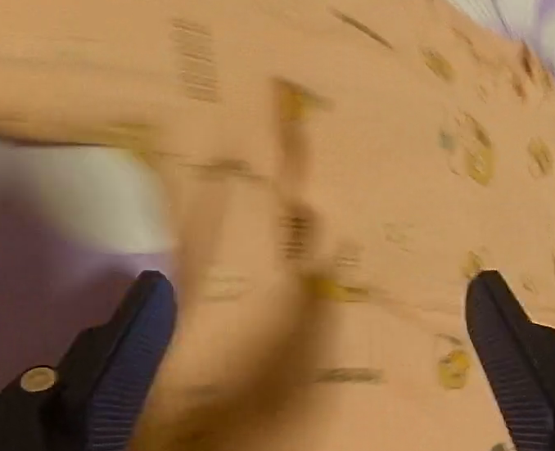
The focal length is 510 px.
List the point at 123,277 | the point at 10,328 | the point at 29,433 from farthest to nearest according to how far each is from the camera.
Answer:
the point at 123,277 > the point at 10,328 > the point at 29,433

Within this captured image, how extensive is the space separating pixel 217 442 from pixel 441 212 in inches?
5.42

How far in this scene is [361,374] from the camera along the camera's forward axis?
0.169 meters

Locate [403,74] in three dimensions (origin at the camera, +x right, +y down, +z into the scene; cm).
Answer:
(6.1, -7.3, 23.2)

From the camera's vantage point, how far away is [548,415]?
72 mm

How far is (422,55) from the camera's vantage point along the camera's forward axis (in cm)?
24.7

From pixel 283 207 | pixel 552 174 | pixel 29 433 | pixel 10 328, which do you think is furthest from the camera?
pixel 552 174

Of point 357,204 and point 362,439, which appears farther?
point 357,204

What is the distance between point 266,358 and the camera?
153mm

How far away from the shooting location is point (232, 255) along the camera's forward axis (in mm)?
154

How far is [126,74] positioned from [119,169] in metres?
0.030

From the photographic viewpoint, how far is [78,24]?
14.5cm

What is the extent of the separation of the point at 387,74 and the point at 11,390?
0.204m

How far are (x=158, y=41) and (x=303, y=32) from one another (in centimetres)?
6.8

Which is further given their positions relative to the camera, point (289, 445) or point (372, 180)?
point (372, 180)

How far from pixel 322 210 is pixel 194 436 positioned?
0.291ft

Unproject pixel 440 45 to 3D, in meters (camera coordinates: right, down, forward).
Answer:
(0.092, -0.100, 0.259)

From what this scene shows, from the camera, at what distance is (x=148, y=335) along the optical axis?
105mm

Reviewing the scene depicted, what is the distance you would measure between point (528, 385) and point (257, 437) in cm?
9.0

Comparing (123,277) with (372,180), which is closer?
(123,277)

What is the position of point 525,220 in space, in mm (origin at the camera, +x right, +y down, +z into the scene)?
(138, 1, 260)

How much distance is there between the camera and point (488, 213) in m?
0.239

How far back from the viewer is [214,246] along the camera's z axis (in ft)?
0.495
